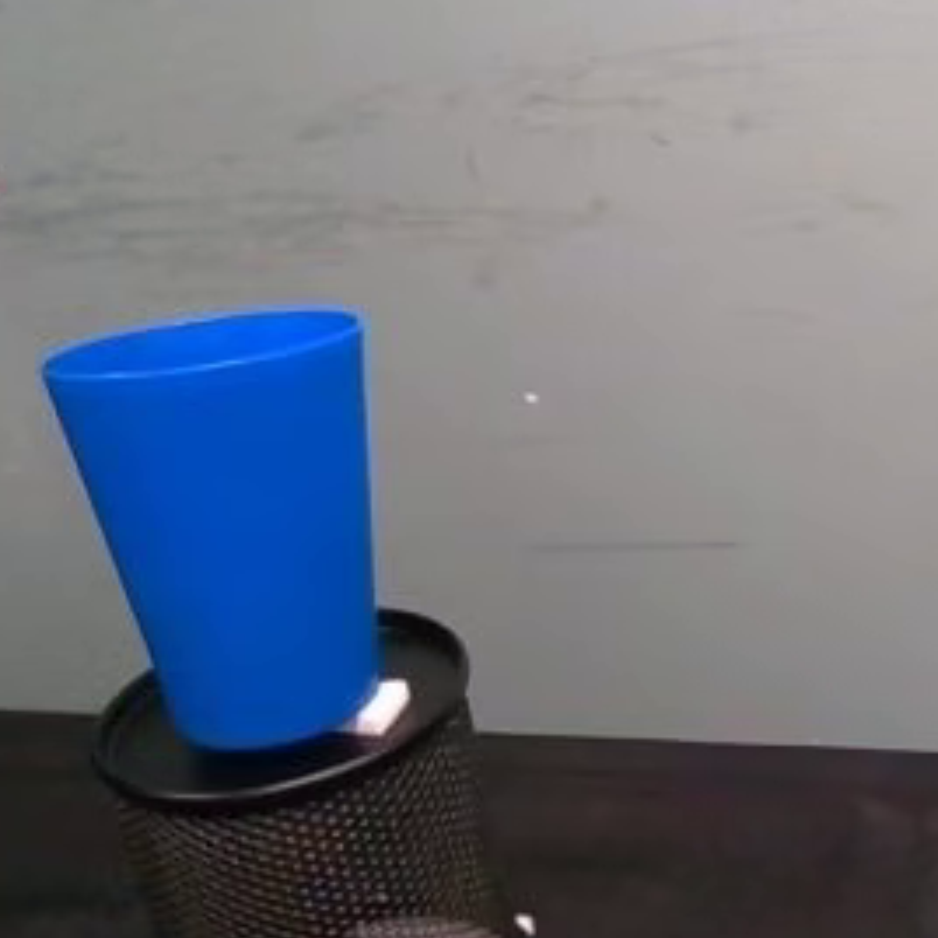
<question>Length of the blue cup (longest side)?</question>
<answer>9.4 centimeters</answer>
<question>2 centimeters wide hole, the blue cup pass or not</question>
<answer>no</answer>
